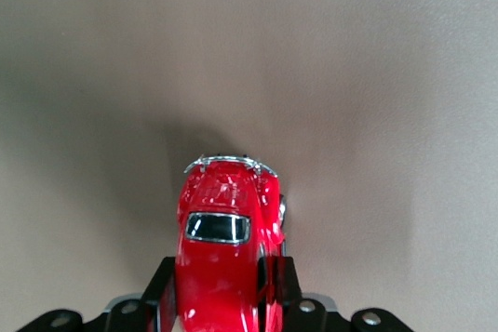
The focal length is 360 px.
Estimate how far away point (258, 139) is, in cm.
15.6
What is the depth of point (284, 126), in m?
0.152
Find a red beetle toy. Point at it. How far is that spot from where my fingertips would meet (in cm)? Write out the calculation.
Where the fingertips would meet: at (226, 276), depth ≈ 16.4 cm
Red beetle toy: at (231, 205), depth ≈ 13.1 cm
Ahead = object depth − fingertip depth = 13.1 − 16.4 = -3.3 cm
Right of the fingertips ≈ 0.4 cm
Down from the fingertips ≈ -3.9 cm
Straight-line distance = √(ahead² + right² + down²) = √((-3.3)² + 0.4² + (-3.9)²) = 5.1 cm
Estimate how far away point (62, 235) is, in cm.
20.1
